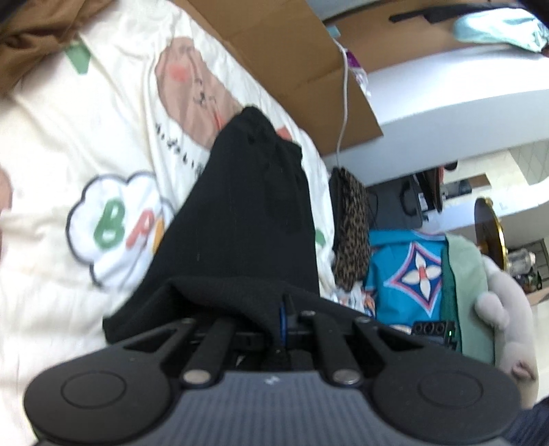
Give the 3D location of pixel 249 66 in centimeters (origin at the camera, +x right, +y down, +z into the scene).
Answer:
(-5.7, -43.1, 52.2)

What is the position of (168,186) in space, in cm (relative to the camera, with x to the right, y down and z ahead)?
(-11.2, -5.6, 25.1)

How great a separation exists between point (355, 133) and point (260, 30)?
378mm

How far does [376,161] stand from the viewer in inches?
28.75

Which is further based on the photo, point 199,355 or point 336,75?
point 336,75

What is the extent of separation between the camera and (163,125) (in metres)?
0.258

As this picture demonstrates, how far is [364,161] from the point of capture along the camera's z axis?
738mm

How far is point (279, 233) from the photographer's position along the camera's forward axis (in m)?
0.389

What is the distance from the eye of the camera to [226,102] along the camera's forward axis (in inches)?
15.05

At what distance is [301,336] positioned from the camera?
0.091 metres

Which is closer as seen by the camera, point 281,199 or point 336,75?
point 281,199

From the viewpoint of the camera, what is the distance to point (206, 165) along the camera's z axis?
300 millimetres

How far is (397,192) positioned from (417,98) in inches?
19.76

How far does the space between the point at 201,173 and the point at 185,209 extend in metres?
0.067

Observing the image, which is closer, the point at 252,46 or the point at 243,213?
the point at 243,213

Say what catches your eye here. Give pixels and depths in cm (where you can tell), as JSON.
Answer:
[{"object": "black garment", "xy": [247, 213], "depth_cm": 33.3}, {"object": "plush toy", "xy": [504, 309]}, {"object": "leopard-print cloth", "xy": [350, 233], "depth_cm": 61.3}, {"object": "blue patterned cloth", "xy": [408, 274], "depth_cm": 69.8}, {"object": "cream bedspread", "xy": [62, 144]}]

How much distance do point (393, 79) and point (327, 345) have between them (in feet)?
3.033

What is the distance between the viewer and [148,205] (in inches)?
8.83
